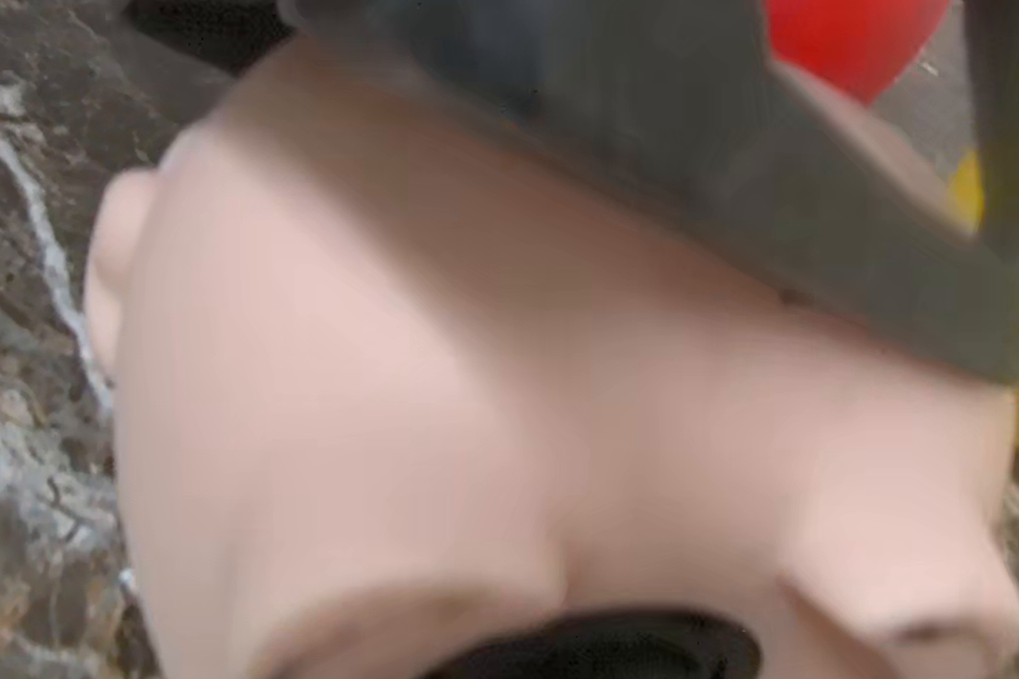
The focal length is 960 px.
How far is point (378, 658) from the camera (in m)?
0.078
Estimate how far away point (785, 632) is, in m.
0.096
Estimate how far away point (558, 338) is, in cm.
7.8
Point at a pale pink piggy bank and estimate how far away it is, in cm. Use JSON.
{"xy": [558, 525], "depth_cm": 8.0}
